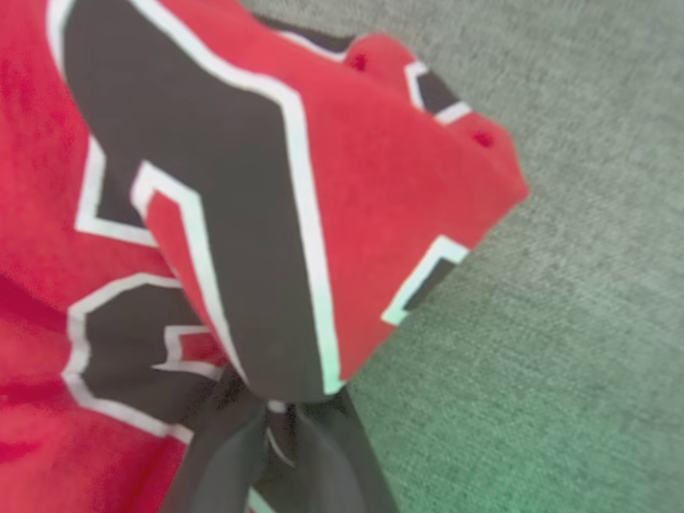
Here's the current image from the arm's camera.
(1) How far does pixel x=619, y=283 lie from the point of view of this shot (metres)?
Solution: 0.097 m
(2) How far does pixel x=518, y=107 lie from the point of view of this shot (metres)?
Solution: 0.098 m
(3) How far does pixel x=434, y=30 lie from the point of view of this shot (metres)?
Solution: 0.099 m
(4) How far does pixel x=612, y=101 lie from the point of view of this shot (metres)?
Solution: 0.099 m
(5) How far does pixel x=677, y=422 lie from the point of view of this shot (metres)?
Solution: 0.096 m
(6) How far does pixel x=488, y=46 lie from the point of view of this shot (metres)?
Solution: 0.099 m
